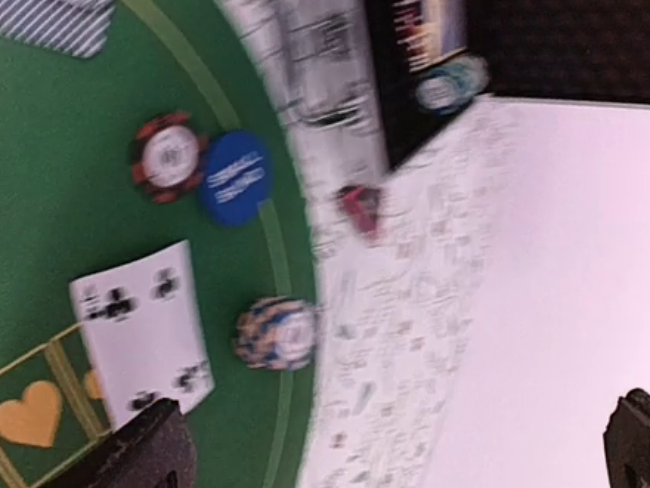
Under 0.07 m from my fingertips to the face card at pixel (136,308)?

No.

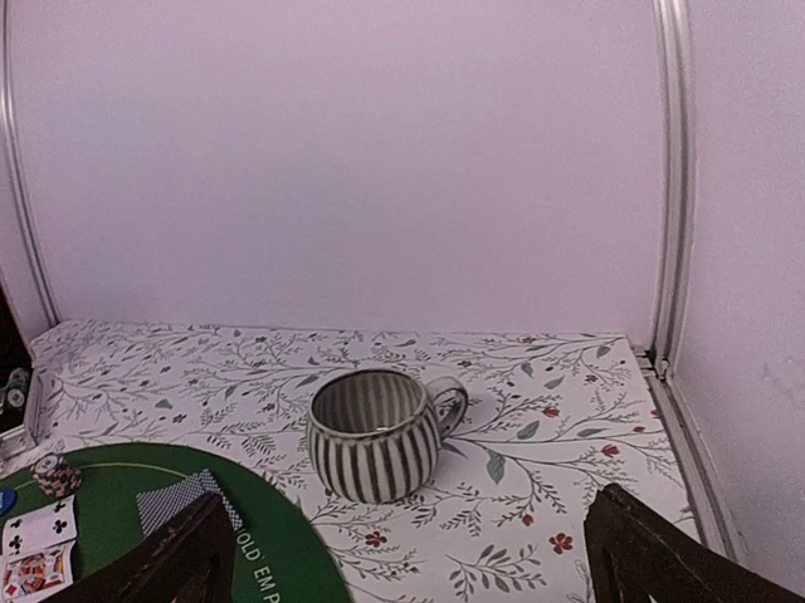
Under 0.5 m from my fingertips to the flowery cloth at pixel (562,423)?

Yes.

